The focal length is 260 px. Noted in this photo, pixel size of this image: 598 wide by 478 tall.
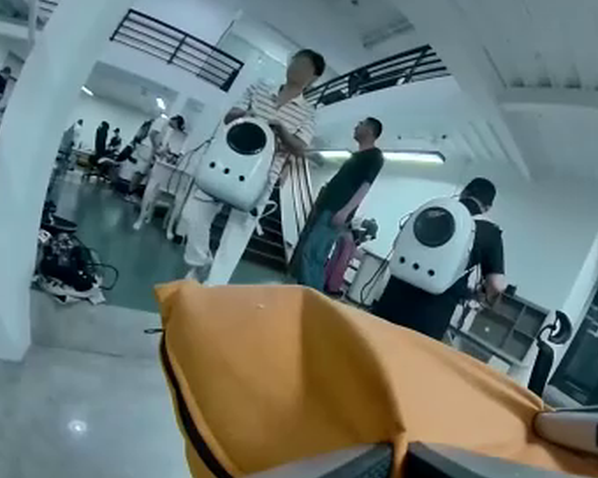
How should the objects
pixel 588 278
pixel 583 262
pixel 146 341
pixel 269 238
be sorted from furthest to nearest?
pixel 269 238
pixel 588 278
pixel 583 262
pixel 146 341

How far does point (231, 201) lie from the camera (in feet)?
4.150

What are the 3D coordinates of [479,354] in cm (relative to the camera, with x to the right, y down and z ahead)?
(173.9, 108.5, 202.2)

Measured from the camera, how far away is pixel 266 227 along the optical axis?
410.3 centimetres

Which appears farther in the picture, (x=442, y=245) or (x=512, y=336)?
(x=512, y=336)

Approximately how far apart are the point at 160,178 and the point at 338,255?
216.2 centimetres

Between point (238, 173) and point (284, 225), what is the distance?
3.180m

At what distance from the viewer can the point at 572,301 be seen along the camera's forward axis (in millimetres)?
1736

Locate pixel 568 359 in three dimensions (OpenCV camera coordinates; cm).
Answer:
(448.3, 181.6, 263.0)

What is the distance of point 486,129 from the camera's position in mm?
2492

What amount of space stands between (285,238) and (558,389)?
5.354 metres

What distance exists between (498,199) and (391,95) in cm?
185.4

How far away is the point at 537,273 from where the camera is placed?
1.963 m

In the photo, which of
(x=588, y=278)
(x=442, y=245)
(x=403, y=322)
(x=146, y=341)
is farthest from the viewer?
(x=588, y=278)

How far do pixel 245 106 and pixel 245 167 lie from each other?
63.8 centimetres

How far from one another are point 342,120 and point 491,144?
221.8cm

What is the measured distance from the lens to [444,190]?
3434mm

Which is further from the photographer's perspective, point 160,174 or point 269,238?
point 269,238

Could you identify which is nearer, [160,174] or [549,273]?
[549,273]

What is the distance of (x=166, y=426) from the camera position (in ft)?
3.339

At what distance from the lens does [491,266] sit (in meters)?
1.077

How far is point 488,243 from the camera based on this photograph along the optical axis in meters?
1.095

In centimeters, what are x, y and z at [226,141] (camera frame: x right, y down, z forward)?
(-32.5, -42.6, 123.7)
